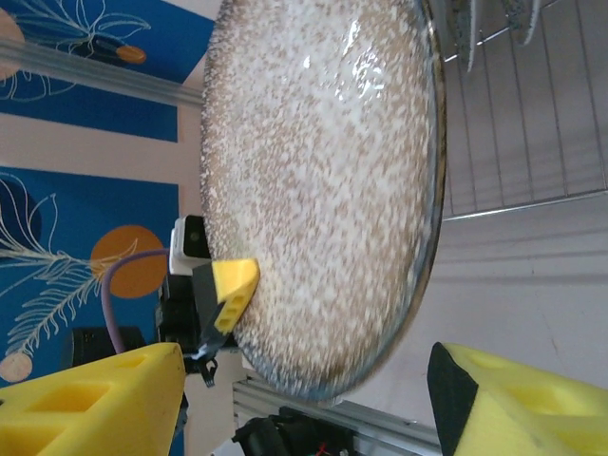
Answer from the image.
**Where does the plate at <323, 171> sit relative to the end effector, in its frame, along all three axes (inches)?**
right 0.4 inches, then up 0.3 inches, then forward 5.0 inches

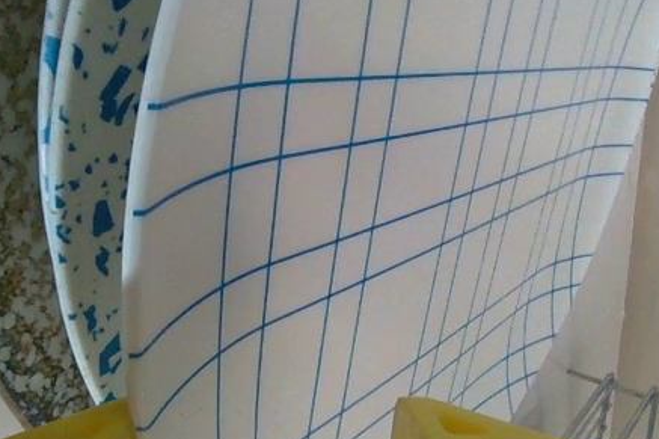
**Where does the white blue-gridded plate at <413, 148> sit relative to the end effector, in its frame, along all three axes (inches)?**
right 1.4 inches, then up 0.8 inches, then forward 2.8 inches

